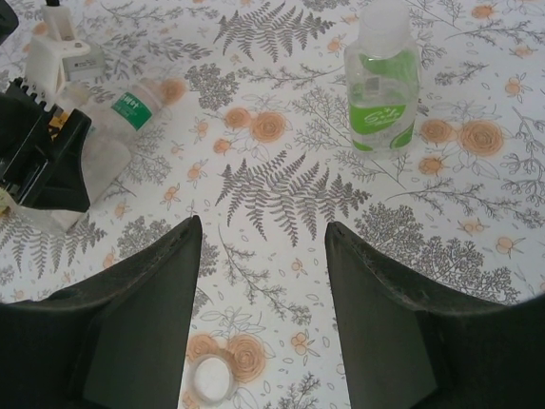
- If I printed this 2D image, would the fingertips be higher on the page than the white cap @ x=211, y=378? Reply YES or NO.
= YES
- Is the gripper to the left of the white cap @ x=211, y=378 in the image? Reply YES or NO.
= NO
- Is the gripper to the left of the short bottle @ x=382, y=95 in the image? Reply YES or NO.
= YES
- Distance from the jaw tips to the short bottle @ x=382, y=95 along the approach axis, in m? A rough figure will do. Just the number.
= 0.15
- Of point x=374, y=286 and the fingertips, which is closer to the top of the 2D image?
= the fingertips
